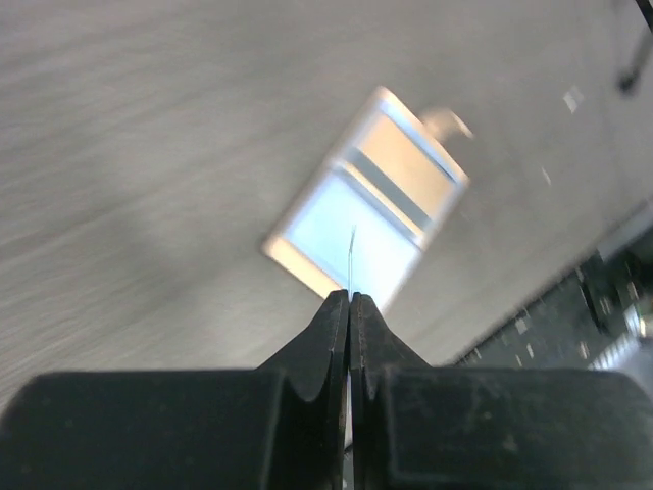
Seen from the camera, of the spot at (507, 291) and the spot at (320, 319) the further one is the spot at (507, 291).
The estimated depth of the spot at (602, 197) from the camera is 45.3 centimeters.
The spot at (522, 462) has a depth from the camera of 2.9 centimeters.
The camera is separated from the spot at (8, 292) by 25.2 centimeters.
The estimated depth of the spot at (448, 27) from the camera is 36.6 centimeters.
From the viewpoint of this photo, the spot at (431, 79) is 35.9 centimeters away.
